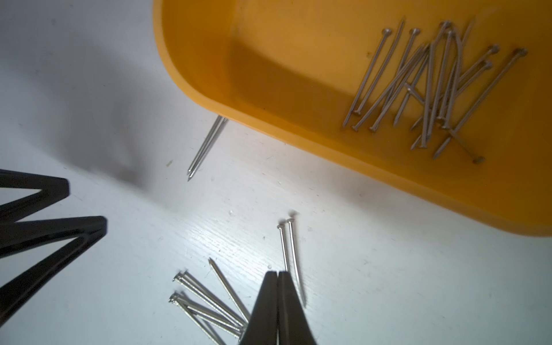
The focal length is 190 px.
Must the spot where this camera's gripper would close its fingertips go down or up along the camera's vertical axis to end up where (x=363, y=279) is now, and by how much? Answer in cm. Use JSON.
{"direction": "down", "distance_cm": 3.4}

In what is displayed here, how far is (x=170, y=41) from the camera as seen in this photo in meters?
0.107

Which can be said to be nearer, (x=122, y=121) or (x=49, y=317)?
(x=122, y=121)

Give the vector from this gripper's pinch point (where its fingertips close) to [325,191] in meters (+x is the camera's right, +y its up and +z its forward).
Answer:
(0.040, 0.034, 0.066)

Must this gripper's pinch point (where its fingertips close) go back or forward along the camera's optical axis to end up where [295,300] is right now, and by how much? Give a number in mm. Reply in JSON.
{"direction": "back", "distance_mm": 22}

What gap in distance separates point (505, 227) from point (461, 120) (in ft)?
0.283

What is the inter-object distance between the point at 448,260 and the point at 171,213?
23.7 centimetres

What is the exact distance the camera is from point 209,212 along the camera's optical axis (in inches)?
6.83

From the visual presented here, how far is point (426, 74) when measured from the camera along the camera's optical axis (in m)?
0.145

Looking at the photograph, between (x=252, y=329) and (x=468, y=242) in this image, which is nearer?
(x=252, y=329)

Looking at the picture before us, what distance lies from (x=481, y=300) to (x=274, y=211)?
0.580ft

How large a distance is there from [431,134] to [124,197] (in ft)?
0.868

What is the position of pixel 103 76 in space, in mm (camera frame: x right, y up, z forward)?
(-159, 80, 177)

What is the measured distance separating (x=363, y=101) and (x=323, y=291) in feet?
0.494

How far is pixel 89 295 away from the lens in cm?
19.3

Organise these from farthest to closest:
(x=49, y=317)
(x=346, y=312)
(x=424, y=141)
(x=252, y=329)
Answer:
(x=49, y=317)
(x=346, y=312)
(x=424, y=141)
(x=252, y=329)

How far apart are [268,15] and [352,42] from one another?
70 millimetres

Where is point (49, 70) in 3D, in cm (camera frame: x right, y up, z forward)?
(-21.5, 8.8, 18.3)

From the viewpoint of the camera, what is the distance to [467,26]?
0.140m

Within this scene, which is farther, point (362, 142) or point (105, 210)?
point (105, 210)

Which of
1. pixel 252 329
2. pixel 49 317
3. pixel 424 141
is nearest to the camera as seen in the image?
pixel 252 329

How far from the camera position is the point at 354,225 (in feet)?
0.527

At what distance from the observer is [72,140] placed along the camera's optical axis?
185mm

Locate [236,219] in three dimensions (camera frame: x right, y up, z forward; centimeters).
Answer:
(-3.5, -4.1, 17.1)

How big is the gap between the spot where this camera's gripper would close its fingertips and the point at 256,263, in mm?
83

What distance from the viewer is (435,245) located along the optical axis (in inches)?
6.09

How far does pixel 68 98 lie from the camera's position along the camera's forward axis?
18.3cm
